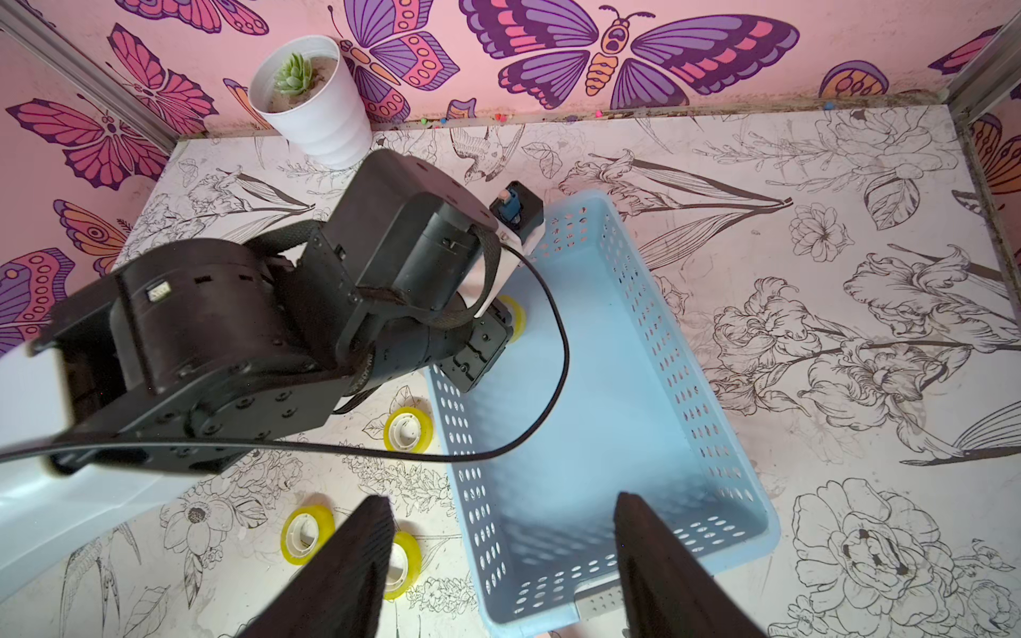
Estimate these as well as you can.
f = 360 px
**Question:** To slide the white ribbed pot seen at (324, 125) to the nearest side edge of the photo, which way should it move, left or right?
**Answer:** Left

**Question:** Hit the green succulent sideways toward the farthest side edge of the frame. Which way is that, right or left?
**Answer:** Right

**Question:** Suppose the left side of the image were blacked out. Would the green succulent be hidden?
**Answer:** Yes

